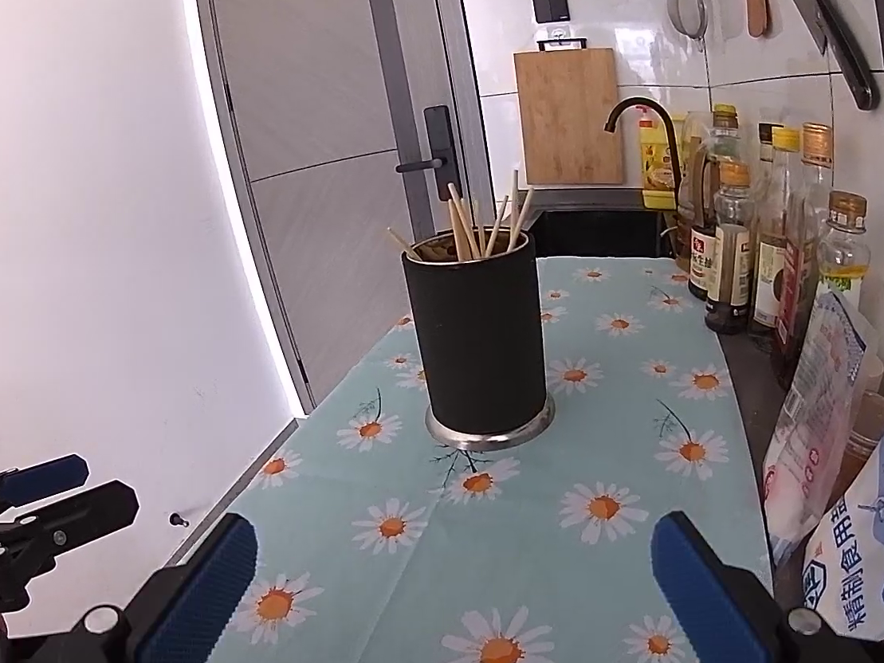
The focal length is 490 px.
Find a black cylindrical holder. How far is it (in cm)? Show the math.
Position in the image: (479, 328)
Endpoints: (419, 346), (541, 332)
Size in the image = √((541 - 419)² + (346 - 332)²) = 123 px
True size ≈ 9.9 cm
Depth = focal length × true size / size in the image = 490 × 9.9 / 123 = 39.4 cm
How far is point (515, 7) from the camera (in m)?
0.957
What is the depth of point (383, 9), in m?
1.068
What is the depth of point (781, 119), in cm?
46.4
